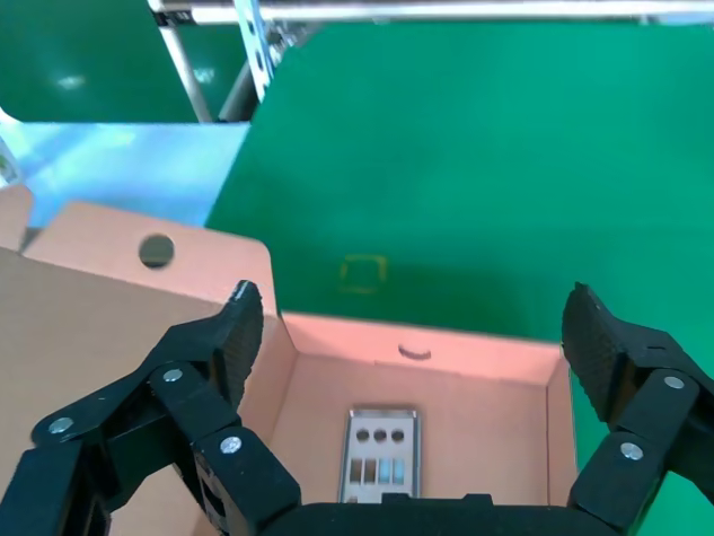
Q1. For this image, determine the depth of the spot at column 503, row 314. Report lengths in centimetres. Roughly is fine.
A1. 36cm.

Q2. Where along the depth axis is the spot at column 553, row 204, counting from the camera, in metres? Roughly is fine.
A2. 0.43m.

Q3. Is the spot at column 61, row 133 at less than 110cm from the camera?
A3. Yes.

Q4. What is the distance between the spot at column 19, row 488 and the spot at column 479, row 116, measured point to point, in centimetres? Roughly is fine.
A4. 51cm.

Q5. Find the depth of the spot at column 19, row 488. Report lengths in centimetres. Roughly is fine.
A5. 8cm.

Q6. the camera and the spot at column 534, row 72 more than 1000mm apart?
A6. No.

